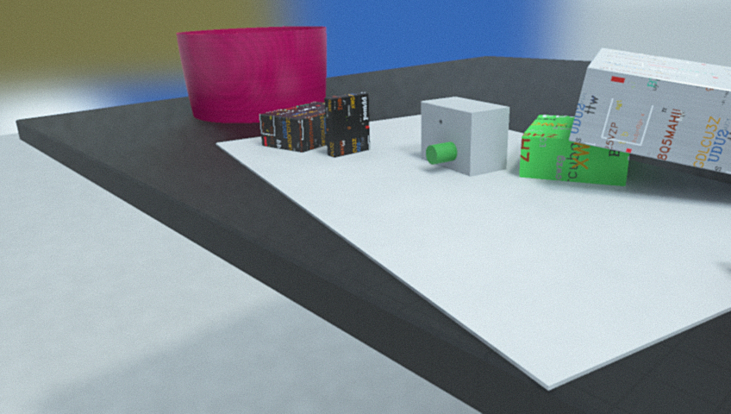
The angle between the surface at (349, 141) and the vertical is 0 degrees.
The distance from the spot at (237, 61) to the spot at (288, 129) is 0.171 metres.
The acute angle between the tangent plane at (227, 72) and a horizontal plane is 86 degrees.
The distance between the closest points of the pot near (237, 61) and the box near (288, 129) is 0.087 metres.
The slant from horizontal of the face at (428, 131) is 90 degrees.
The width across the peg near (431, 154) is 0.015 metres.
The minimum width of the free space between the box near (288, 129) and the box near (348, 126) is 0.027 metres.
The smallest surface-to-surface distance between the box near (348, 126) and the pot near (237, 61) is 0.183 metres.
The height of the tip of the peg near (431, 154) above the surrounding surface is 0.019 metres.
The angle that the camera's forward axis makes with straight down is 71 degrees.
